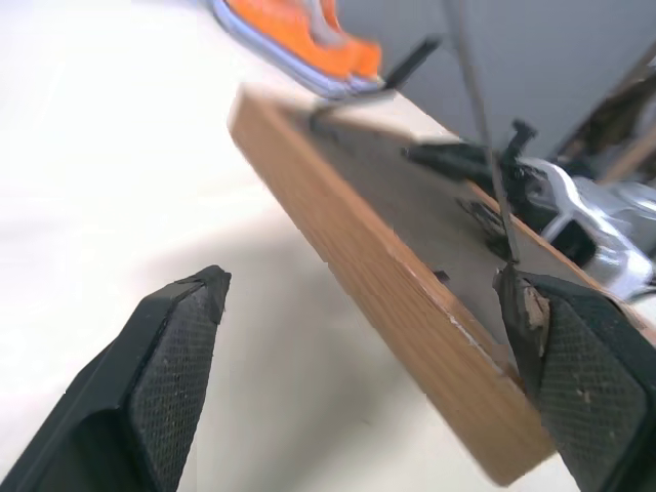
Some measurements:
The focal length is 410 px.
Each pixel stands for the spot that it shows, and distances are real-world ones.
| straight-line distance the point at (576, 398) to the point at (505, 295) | 2.9 centimeters |
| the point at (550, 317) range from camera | 8.0 centimeters |
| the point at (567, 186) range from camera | 25.4 centimeters |
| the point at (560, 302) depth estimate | 7.8 centimeters |
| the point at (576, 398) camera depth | 7.1 centimeters |
